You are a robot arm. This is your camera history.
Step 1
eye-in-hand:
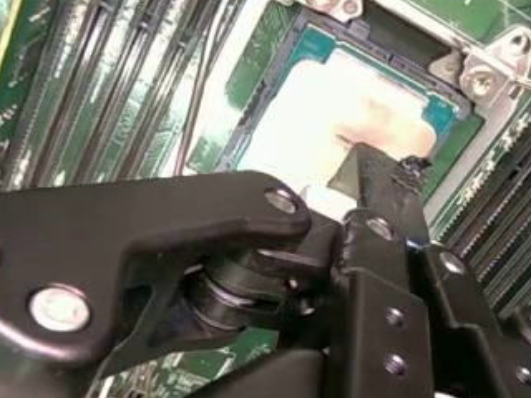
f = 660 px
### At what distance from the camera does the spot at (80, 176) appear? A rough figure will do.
7in

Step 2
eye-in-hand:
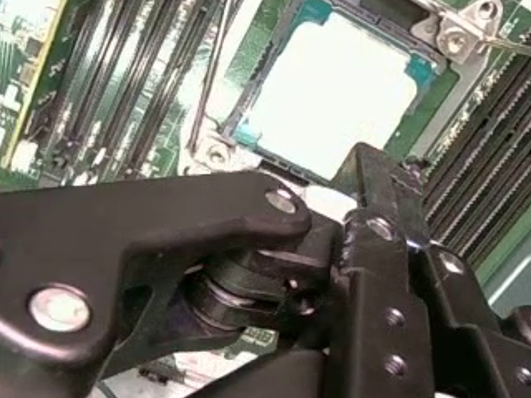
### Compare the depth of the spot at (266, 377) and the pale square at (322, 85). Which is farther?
the pale square at (322, 85)

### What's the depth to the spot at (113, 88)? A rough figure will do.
8in

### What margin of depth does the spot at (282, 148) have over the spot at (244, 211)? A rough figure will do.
4in

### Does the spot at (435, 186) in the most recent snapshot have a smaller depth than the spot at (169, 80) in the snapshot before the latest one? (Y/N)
N

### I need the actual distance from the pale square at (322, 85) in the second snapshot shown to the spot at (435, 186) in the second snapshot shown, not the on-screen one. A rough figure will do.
2in

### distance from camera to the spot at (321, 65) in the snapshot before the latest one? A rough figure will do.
6in

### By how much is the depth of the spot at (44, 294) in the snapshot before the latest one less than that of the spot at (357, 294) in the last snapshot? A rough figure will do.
1in

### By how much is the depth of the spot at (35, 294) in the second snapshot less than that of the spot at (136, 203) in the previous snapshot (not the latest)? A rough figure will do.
1in

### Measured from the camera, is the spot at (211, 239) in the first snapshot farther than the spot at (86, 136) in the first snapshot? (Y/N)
N

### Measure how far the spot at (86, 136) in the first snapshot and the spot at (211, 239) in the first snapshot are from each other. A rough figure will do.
4in

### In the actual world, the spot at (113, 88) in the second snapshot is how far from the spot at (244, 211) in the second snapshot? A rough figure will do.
5in

